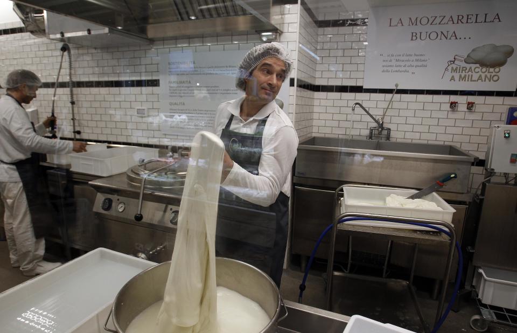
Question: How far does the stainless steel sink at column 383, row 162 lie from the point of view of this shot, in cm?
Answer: 229.1 cm

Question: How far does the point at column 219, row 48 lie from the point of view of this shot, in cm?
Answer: 124.0 cm

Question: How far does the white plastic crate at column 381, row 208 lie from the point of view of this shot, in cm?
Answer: 170.2 cm

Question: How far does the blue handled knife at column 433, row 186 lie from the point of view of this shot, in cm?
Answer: 186.9 cm

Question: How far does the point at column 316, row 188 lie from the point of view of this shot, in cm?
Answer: 242.7 cm

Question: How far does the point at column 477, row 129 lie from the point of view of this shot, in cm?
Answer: 257.6 cm

